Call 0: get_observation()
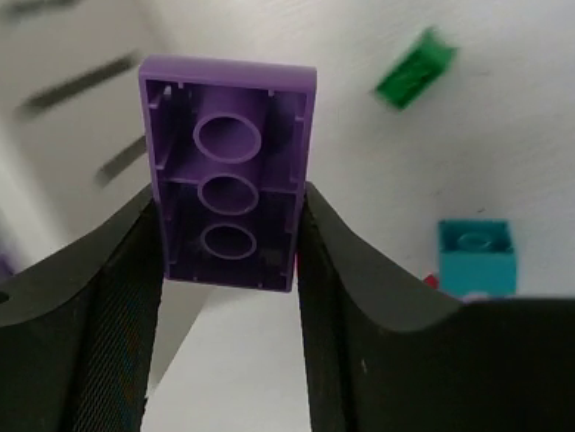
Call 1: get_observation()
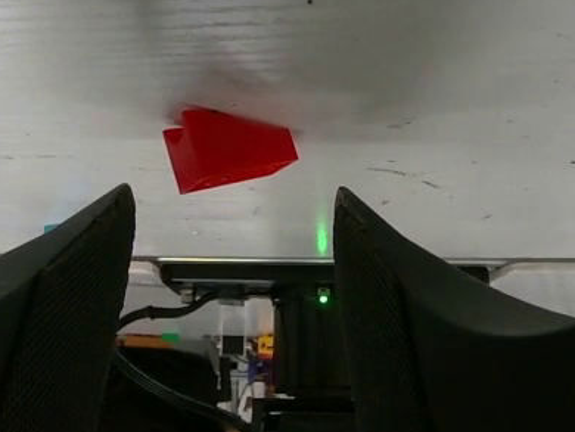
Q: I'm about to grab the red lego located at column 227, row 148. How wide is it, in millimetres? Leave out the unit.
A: 20
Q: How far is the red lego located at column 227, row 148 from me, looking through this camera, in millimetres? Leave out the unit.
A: 157
